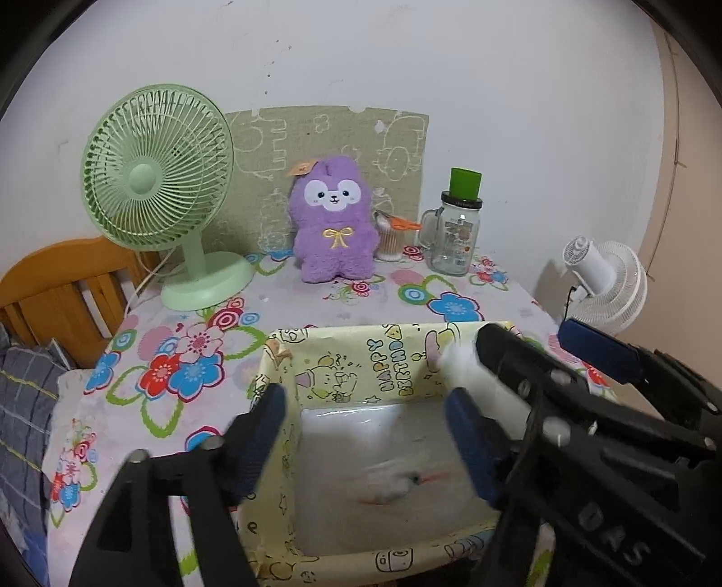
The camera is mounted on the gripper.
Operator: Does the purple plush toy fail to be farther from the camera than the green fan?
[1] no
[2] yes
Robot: [1]
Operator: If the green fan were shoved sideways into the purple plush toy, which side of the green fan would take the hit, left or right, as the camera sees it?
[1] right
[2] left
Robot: [1]
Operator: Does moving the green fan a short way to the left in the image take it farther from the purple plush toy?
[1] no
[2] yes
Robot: [2]
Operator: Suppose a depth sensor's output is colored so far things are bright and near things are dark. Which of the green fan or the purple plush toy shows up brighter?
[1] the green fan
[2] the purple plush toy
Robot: [2]
